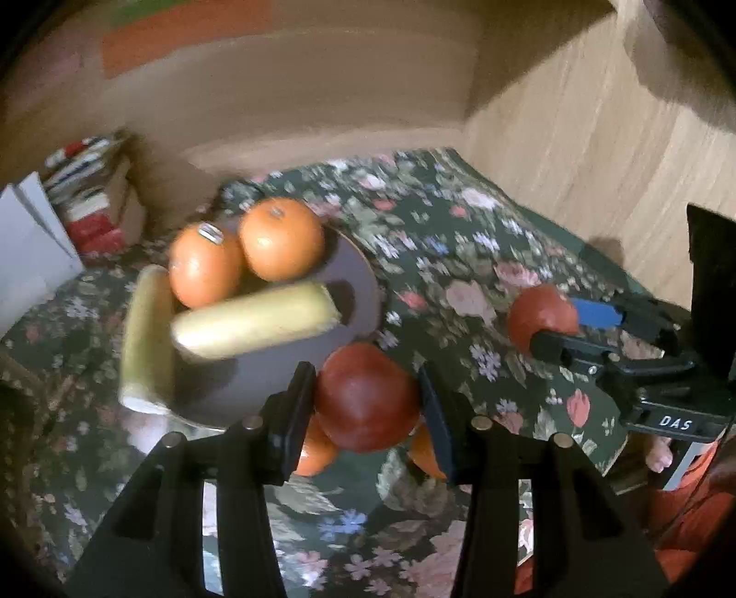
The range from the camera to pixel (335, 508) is 121 millimetres.
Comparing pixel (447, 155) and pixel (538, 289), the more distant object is pixel (447, 155).
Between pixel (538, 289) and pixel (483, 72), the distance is 397 millimetres.
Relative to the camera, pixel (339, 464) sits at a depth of 140 millimetres.
